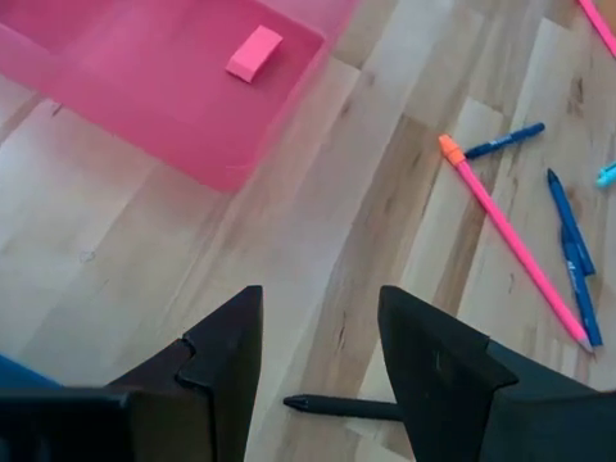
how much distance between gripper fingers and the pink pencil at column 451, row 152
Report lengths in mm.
approx. 250 mm
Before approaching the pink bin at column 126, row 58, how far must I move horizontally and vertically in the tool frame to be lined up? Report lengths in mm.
left by 129 mm, up by 73 mm
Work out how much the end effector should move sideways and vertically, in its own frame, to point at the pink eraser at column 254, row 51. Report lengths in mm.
left by 38 mm, up by 78 mm
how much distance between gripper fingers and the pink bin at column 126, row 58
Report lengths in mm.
approx. 271 mm
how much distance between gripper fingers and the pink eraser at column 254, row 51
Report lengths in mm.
approx. 260 mm
